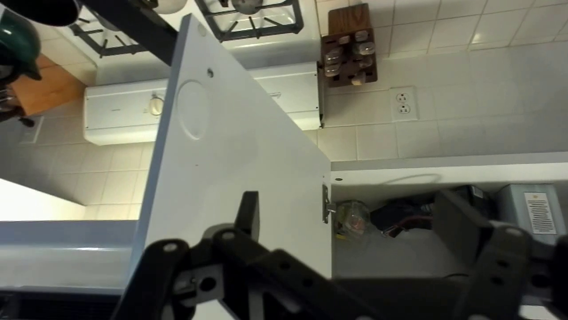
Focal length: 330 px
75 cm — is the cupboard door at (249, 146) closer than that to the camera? yes
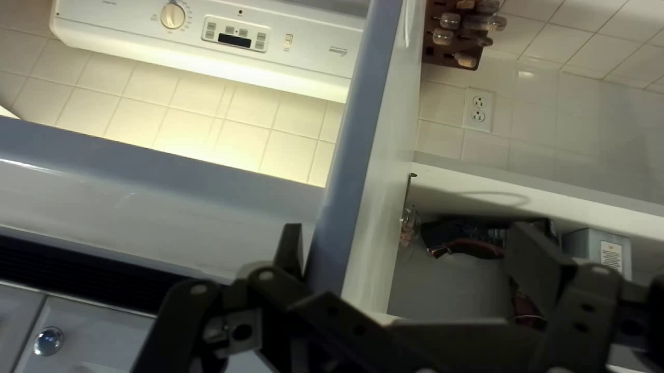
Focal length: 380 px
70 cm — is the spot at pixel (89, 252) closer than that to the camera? yes
